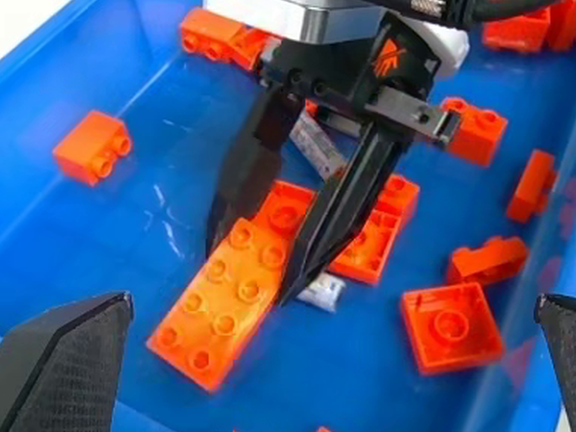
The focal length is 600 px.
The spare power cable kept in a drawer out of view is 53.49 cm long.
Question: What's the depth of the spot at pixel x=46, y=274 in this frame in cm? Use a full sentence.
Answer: Along the camera's viewing axis, the spot at pixel x=46, y=274 is 25 cm out.

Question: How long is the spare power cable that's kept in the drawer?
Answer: The spare power cable is 53.49 cm long.

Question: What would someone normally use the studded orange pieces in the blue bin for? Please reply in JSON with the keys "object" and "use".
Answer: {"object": "toy building brick", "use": "snapping together with other bricks to build things"}

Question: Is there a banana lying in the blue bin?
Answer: No, there isn't.

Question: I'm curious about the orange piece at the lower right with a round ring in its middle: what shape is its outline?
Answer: Its outline is roughly square.

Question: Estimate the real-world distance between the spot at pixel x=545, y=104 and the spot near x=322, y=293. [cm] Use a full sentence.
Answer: The 3D distance between the spot at pixel x=545, y=104 and the spot near x=322, y=293 comes to 16 cm.

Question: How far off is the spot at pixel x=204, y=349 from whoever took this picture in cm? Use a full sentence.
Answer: Relative to the camera, the spot at pixel x=204, y=349 sits at a depth of 21 cm.

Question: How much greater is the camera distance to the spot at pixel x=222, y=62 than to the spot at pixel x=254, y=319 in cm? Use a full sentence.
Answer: The additional distance from the camera to the spot at pixel x=222, y=62, beyond the spot at pixel x=254, y=319, is 10 cm.

